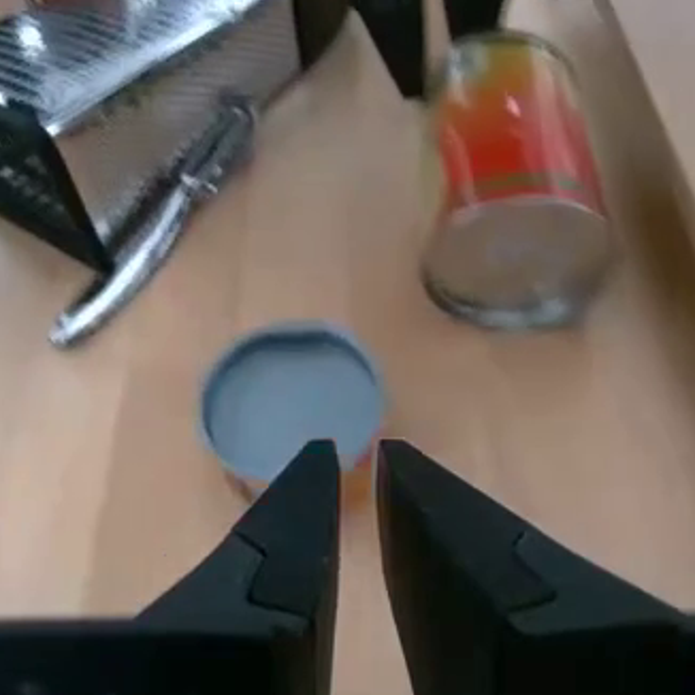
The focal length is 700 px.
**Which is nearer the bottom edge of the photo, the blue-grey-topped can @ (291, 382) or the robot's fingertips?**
The robot's fingertips.

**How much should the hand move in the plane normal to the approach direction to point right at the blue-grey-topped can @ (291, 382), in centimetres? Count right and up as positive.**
[-1.4, -3.7]

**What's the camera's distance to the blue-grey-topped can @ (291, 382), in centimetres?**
24.4

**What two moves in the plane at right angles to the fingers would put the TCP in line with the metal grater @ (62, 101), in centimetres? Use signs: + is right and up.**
[-11.0, 5.6]

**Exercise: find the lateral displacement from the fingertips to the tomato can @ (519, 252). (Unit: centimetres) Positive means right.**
6.6

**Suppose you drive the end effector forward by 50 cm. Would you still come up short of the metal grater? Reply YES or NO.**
NO.

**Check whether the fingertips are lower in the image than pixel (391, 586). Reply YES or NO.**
NO.

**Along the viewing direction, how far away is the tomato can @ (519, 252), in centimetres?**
24.4

